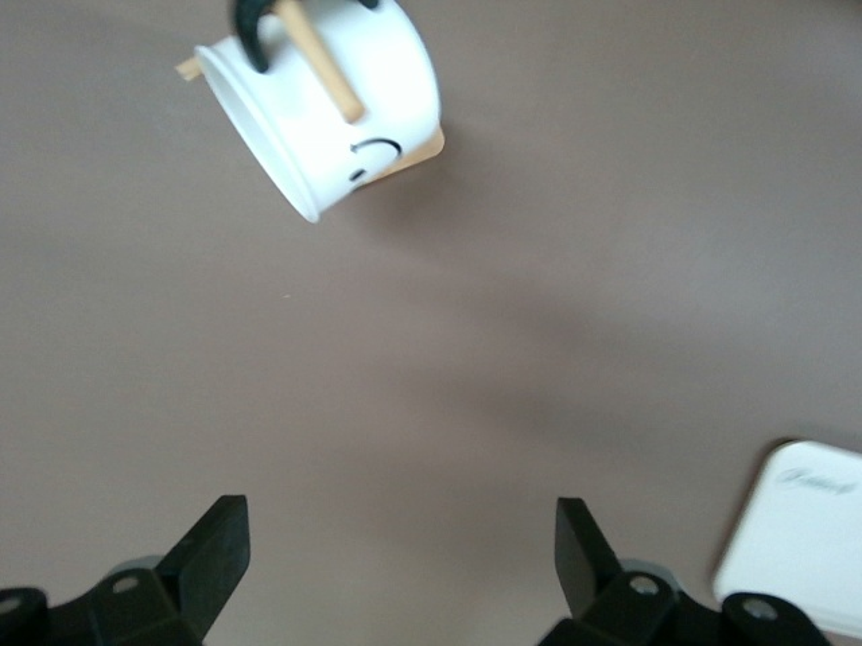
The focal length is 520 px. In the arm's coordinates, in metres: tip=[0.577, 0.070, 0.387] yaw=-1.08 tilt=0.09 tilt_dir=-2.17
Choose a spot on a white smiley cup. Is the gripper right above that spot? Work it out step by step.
White smiley cup: at (318, 158)
Where the gripper would land: (410, 327)
Gap right in the picture ≈ -0.036 m
Gap up in the picture ≈ 0.127 m
Picture right, in the arm's axes = (cos(yaw), sin(yaw)) = (cos(-1.08), sin(-1.08)) = (0.471, -0.882)
Picture up, in the arm's axes = (-sin(yaw), cos(yaw)) = (0.882, 0.471)
Move = gap right × picture right + gap up × picture up = -0.036 × (0.471, -0.882) + 0.127 × (0.882, 0.471) = (0.095, 0.092) m
Goal = tip + move = (0.577, 0.070) + (0.095, 0.092) = (0.672, 0.162) m
Length of the move = √(0.095² + 0.092²) = 0.132 m
Lined up (within 0.02 m)? 0.132 ≥ 0.02, so no
